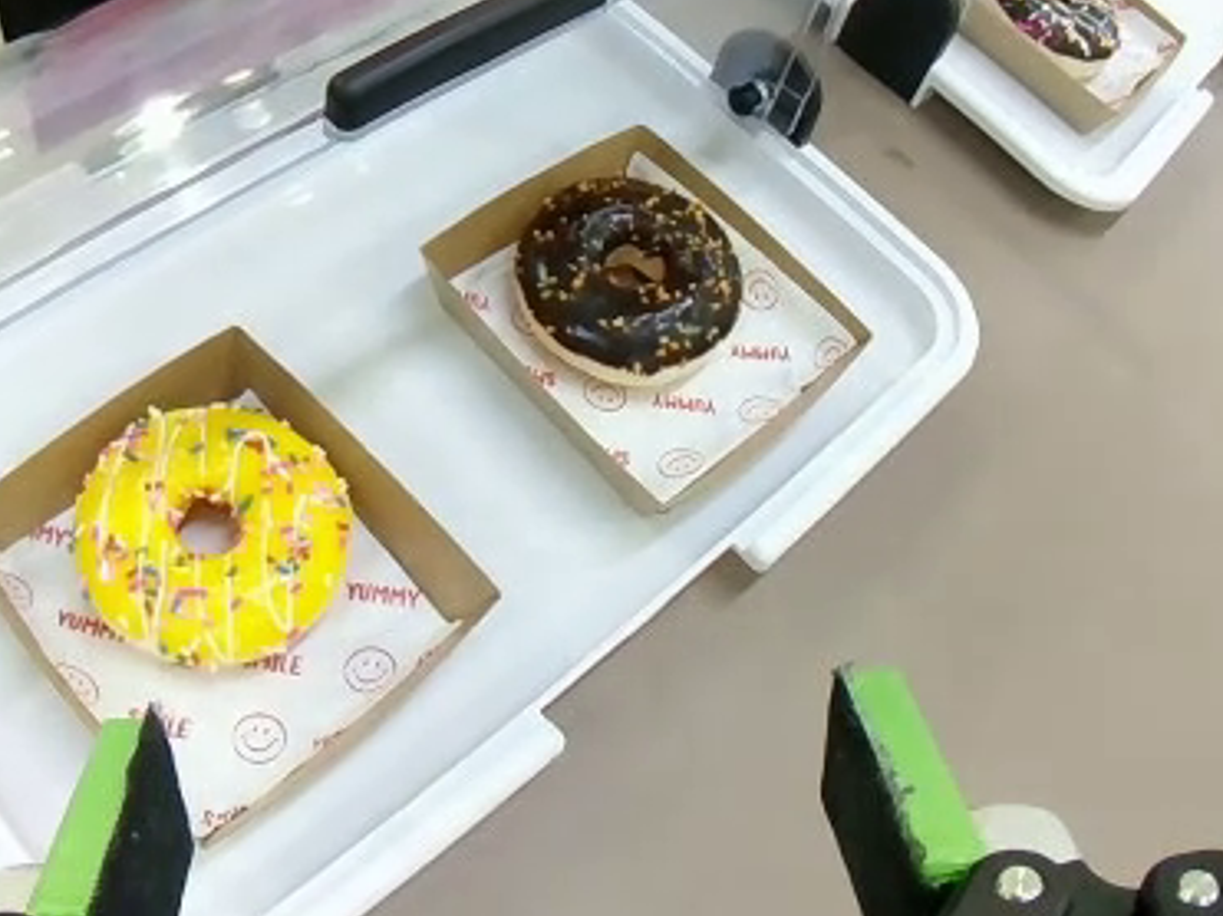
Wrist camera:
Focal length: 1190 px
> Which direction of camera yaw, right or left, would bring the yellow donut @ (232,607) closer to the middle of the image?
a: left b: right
a: left
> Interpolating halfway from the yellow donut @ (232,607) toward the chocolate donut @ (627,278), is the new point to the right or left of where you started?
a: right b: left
a: right
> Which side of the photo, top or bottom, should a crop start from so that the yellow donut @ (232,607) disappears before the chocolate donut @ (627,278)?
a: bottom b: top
a: bottom
